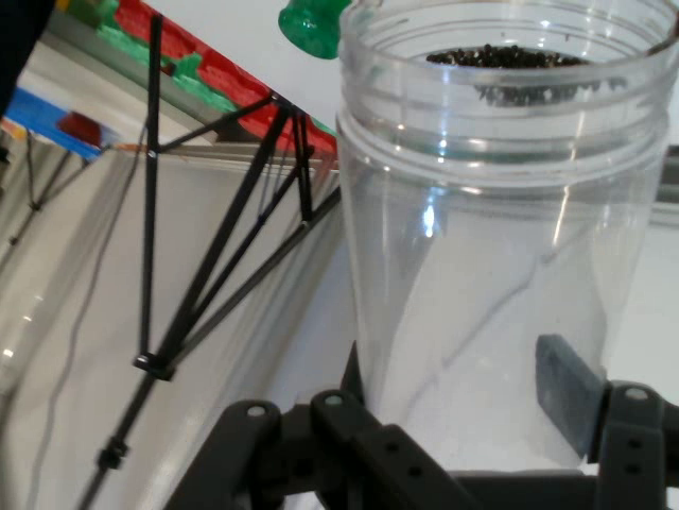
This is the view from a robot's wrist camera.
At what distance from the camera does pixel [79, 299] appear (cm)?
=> roughly 227.3 centimeters
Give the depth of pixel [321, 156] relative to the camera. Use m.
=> roughly 1.172 meters
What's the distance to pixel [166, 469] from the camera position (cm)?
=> roughly 123.0 centimeters
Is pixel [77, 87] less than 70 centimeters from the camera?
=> no
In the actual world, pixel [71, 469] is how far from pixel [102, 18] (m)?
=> roughly 1.277 meters
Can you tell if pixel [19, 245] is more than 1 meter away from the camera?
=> yes
